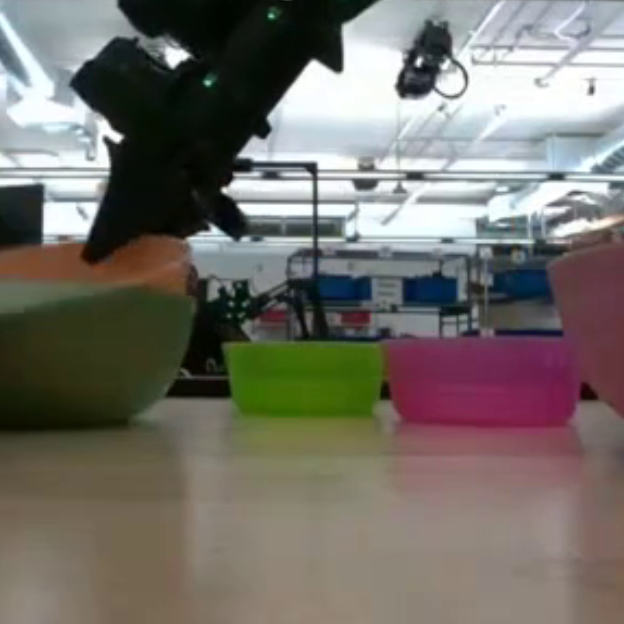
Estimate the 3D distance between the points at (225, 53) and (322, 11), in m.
0.084
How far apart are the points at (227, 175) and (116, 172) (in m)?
0.075
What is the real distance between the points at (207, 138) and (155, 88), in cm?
7.1
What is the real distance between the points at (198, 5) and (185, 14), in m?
0.011
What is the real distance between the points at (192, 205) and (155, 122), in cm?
11.1
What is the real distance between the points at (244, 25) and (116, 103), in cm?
12.1
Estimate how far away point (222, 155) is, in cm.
45.9
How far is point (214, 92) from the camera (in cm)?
44.7
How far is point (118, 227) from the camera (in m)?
0.447
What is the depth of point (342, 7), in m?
0.481
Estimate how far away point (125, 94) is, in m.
0.384
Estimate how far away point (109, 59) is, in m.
0.398
